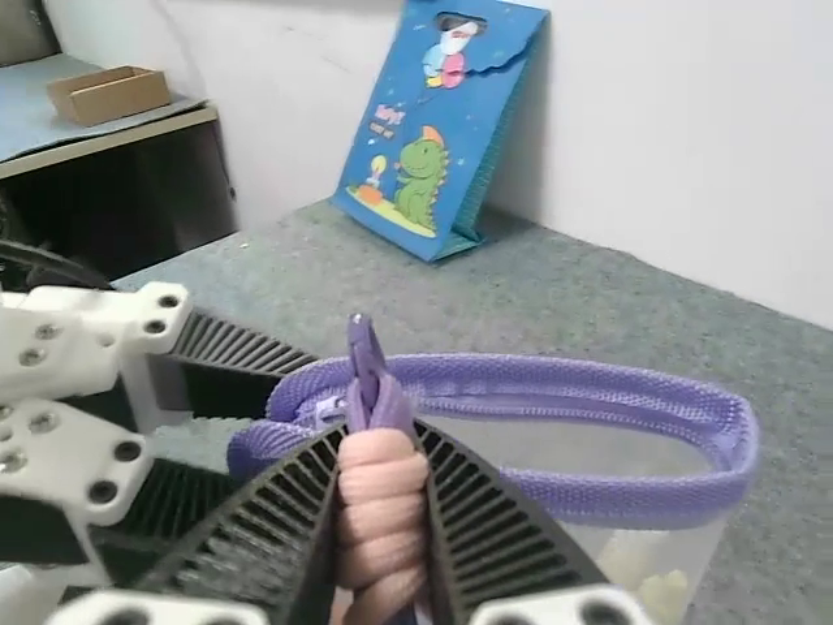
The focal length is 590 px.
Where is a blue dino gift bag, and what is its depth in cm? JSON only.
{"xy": [437, 129], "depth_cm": 61.0}
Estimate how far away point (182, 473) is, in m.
0.14
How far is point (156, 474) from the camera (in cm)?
13.3
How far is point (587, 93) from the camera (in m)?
0.55
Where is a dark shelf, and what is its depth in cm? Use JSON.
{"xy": [130, 181], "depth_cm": 130.4}
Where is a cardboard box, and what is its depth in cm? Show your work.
Pixel: (109, 93)
Edges: (56, 106), (167, 83)
Size in pixels = √((167 - 56)² + (106 - 83)²) = 113 px
Physical size ≈ 21.5 cm
Depth = focal length · physical size / size in pixels = 590 · 21.5 / 113 = 112.3 cm
